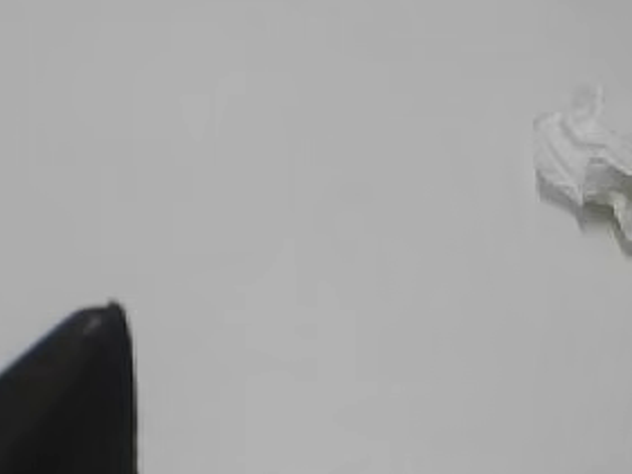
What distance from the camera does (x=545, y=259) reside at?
40.1 cm

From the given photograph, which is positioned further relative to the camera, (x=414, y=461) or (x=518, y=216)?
(x=518, y=216)

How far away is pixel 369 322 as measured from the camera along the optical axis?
393mm

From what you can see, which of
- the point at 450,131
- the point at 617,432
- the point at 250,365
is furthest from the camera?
the point at 450,131

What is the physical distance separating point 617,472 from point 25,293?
0.214m

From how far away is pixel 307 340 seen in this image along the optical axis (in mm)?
391

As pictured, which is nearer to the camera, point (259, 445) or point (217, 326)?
point (259, 445)

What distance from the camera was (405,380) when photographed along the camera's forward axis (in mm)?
378

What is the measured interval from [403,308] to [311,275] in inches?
1.44

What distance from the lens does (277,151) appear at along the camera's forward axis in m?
0.445

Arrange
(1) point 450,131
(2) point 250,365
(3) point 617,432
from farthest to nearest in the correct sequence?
(1) point 450,131 > (2) point 250,365 > (3) point 617,432

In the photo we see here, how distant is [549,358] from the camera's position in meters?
0.377

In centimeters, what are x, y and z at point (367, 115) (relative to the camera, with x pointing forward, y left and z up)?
(45.3, -2.1, 5.0)

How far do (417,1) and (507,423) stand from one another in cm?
21.1

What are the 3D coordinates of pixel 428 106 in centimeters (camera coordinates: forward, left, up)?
(45.2, -4.6, 5.3)

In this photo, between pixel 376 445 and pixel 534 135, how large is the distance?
0.134 metres

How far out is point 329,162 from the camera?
0.439 m

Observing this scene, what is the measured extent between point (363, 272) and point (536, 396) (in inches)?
3.02

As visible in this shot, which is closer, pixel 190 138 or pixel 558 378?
pixel 558 378

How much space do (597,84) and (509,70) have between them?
37 mm

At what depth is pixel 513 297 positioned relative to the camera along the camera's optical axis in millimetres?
393

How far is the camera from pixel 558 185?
40.8 cm

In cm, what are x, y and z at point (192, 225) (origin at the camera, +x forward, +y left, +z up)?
(42.6, 4.7, 0.5)
